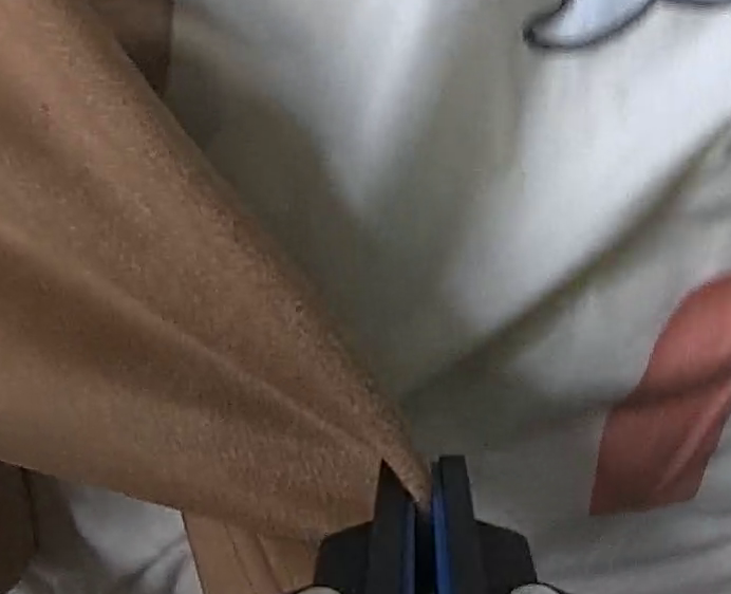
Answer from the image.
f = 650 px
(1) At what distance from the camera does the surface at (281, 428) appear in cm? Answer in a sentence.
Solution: The camera sees the surface at (281, 428) at a depth of 14.6 cm.
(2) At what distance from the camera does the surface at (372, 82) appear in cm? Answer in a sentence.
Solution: The camera sees the surface at (372, 82) at a depth of 17.2 cm.
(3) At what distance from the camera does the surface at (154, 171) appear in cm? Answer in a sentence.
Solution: The camera sees the surface at (154, 171) at a depth of 13.3 cm.
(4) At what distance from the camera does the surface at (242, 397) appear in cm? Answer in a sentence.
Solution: The camera sees the surface at (242, 397) at a depth of 14.4 cm.
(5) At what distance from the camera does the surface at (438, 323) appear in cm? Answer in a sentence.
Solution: The camera sees the surface at (438, 323) at a depth of 18.9 cm.
